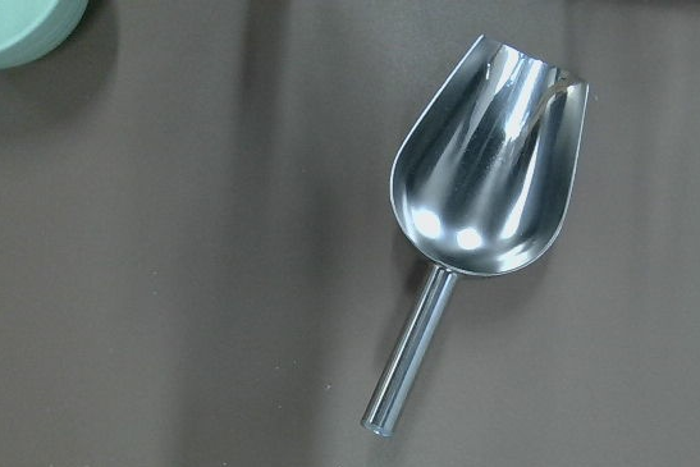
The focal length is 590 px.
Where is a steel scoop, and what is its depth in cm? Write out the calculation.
Position in the image: (486, 179)
Edge pixels: (362, 424), (543, 61)
Span in pixels = sqrt((543 - 362)**2 + (424 - 61)**2) = 406 px
Real span ~ 23.2 cm
Depth = focal length * real span / span in pixels = 590 * 23.2 / 406 = 33.7 cm
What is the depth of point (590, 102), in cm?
36.0
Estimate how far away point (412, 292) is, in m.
0.362
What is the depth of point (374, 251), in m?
0.362
